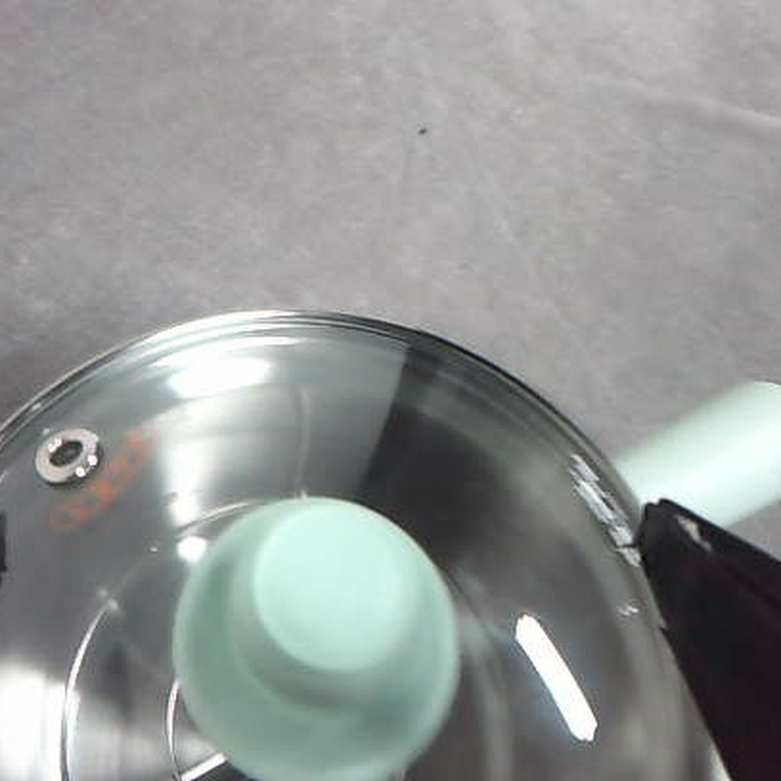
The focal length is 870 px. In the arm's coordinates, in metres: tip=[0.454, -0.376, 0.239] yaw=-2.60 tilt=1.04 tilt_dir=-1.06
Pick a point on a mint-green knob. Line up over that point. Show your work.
Mint-green knob: at (316, 646)
Where the gripper would land: (327, 571)
Offset right in the image ≈ -0.002 m
Offset up in the image ≈ -0.011 m
Image right, in the arm's axes = (cos(yaw), sin(yaw)) = (cos(-2.60), sin(-2.60)) = (-0.857, -0.516)
Image up, in the arm's axes = (-sin(yaw), cos(yaw)) = (0.516, -0.857)
Move = offset right * image right + offset up * image up = -0.002 * (-0.857, -0.516) + (-0.011) * (0.516, -0.857) = (-0.004, 0.010) m
Goal = tip + move = (0.454, -0.376) + (-0.004, 0.010) = (0.450, -0.366) m
Length of the move = sqrt((-0.004)^2 + 0.010^2) = 0.011 m
Lined up before moving (within 0.02 m)? 0.011 < 0.02, so yes
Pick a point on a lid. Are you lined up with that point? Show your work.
Lid: at (129, 475)
Where the gripper would land: (327, 571)
Offset right in the image ≈ -0.045 m
Offset up in the image ≈ 0.049 m
Image right, in the arm's axes = (cos(yaw), sin(yaw)) = (cos(-2.60), sin(-2.60)) = (-0.857, -0.516)
Image up, in the arm's axes = (-sin(yaw), cos(yaw)) = (0.516, -0.857)
Move = offset right * image right + offset up * image up = -0.045 * (-0.857, -0.516) + 0.049 * (0.516, -0.857) = (0.064, -0.019) m
Goal = tip + move = (0.454, -0.376) + (0.064, -0.019) = (0.518, -0.395) m
Length of the move = sqrt(0.064^2 + (-0.019)^2) = 0.067 m
Lined up (within 0.02 m)? 0.067 >= 0.02, so no
